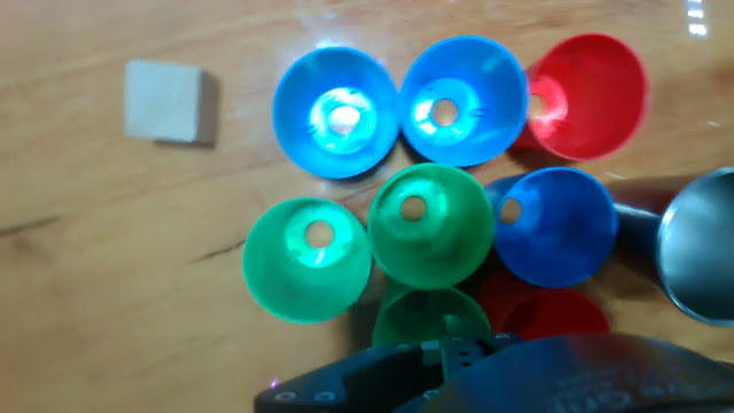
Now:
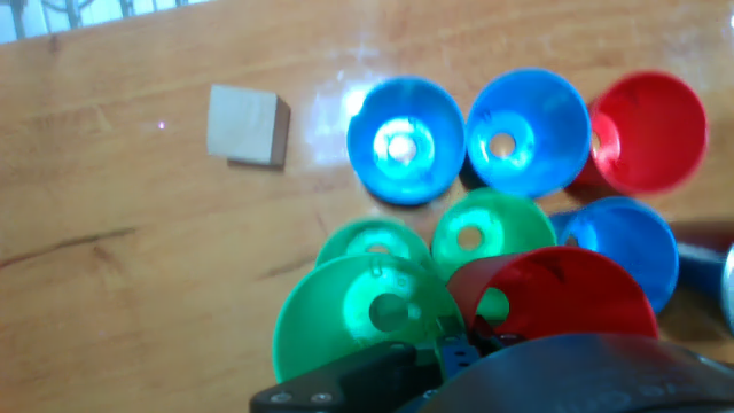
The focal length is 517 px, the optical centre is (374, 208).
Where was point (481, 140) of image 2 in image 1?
[422, 108]
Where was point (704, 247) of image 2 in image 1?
[642, 207]
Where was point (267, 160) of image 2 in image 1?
[192, 139]
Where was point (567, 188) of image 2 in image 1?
[509, 152]
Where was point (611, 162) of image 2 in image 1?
[557, 123]
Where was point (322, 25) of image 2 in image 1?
out of view
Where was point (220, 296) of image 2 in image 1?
[158, 283]
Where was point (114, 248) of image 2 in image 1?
[38, 238]
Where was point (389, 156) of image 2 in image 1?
[328, 129]
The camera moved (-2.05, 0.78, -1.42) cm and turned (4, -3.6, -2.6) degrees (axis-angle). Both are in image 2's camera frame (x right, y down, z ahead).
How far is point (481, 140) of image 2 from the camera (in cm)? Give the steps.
Match in image 1: (422, 108)
Lens distortion: small
Without the rotation = (422, 108) rotated by (-4, 3.6, 2.6) degrees = (458, 147)
Disparity in x = 458 - 481 = -23 px
Pixels from centre = 458 - 374 = 84 px
Depth = (focal length * move right - pixels from centre * move ahead) / disparity = (517 * (-2.05) - 84 * (-1.42)) / (-23) = (-1059.85 - (-119.28)) / (-23) = -940.57 / (-23) = 40.9 cm
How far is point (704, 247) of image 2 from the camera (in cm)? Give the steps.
Match in image 1: (642, 207)
Lens distortion: small
Without the rotation = (642, 207) rotated by (-4, 3.6, 2.6) degrees = (685, 257)
Disparity in x = 685 - 704 = -19 px
Pixels from centre = 685 - 374 = 311 px
Depth = (focal length * move right - pixels from centre * move ahead) / disparity = (517 * (-2.05) - 311 * (-1.42)) / (-19) = (-1059.85 - (-441.62)) / (-19) = -618.23 / (-19) = 32.5 cm
